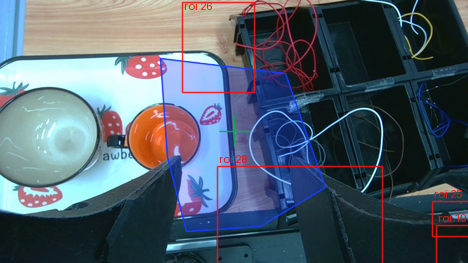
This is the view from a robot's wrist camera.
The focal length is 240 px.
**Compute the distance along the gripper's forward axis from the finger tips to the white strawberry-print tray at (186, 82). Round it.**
Approximately 24 cm

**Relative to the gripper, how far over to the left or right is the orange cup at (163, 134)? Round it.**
Left: 12 cm

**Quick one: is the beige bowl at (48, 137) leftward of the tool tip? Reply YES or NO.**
YES

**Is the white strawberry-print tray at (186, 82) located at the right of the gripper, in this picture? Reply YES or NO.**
NO

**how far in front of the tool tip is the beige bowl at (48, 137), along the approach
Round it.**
Approximately 13 cm

